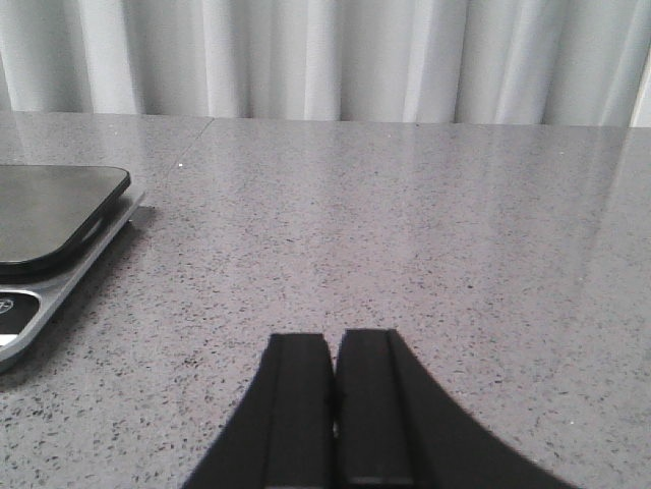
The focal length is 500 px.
Need the closer of the point at column 101, row 292 and the point at column 620, row 212 to the camera. Answer: The point at column 101, row 292.
Tell me the distance from the camera to the point at column 123, row 69. Answer in meters. Answer: 0.659 metres.
Compute the depth of the point at column 180, row 37 in camera coordinates. Answer in meters. Answer: 0.676 metres.
Checking: how far is the point at column 24, row 387 from my camera right now? Answer in meters. Answer: 0.227 metres.
Which of these is closer to the viewer: the point at column 44, row 315 or the point at column 479, row 290? Answer: The point at column 44, row 315.
What is the direct line distance between the point at column 44, row 315 and the point at column 24, row 387? Answer in meters. Answer: 0.033 metres.
Roughly how far is the point at column 180, row 37 from the point at column 479, row 290 in the actual scene? Answer in meters. Answer: 0.552 metres.
